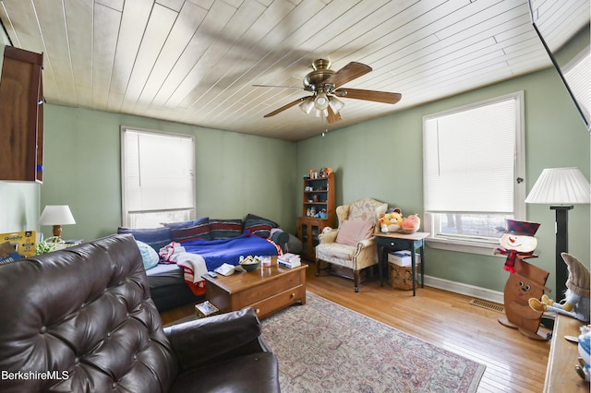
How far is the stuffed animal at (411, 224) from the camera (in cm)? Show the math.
Edge pixels: (400, 224), (420, 224)
True span ≈ 26.0 cm
Span in the image = 420 - 400 = 20 px
Focal length ≈ 240 px
Depth = focal length * true span / span in the image = 240 * 26.0 / 20 = 312.0 cm
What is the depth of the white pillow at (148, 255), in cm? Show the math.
Edge pixels: (137, 240), (147, 270)
True span ≈ 37.1 cm
Span in the image = sqrt((147 - 137)^2 + (270 - 240)^2) = 32 px
Depth = focal length * true span / span in the image = 240 * 37.1 / 32 = 278.2 cm
